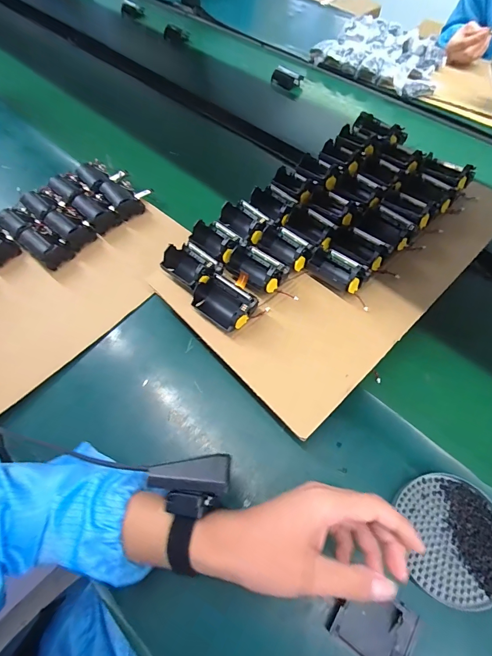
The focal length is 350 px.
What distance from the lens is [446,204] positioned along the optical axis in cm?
50.9

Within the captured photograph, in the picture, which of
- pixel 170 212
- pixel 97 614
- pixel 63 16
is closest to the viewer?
pixel 97 614

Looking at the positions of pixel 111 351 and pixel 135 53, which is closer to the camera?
pixel 111 351

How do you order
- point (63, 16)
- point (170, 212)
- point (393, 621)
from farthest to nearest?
point (63, 16), point (170, 212), point (393, 621)

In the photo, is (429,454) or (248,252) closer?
(429,454)

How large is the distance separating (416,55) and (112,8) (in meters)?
0.950

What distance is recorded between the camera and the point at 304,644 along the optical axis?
1.142 ft

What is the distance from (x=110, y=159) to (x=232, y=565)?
2.312 feet

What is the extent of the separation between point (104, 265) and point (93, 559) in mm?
452

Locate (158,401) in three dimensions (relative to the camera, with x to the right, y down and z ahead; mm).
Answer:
(-118, 99, 478)

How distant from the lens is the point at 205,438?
0.432 metres

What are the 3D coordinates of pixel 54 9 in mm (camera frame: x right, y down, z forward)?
(-591, -982, 1035)

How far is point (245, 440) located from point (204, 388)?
0.083 metres

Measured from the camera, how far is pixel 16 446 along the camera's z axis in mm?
442

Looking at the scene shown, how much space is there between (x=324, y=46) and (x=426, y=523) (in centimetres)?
99.5

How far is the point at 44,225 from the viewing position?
0.552 meters

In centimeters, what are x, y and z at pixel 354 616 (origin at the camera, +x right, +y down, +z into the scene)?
(10.5, 27.7, 34.7)

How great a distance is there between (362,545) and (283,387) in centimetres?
16.5

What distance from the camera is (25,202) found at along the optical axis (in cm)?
55.1

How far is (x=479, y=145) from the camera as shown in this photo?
0.690 meters

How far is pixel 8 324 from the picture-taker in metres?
0.608

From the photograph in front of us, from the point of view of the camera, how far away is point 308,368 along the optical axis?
0.420 metres

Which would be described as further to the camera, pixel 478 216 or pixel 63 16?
pixel 63 16
